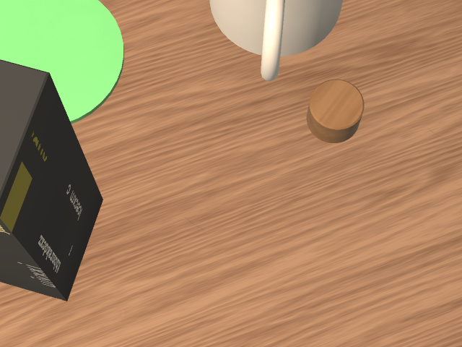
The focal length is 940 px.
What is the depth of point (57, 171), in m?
0.431
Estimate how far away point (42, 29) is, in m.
0.572
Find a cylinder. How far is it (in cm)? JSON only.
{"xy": [335, 110], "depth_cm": 53.3}
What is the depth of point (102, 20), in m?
0.574
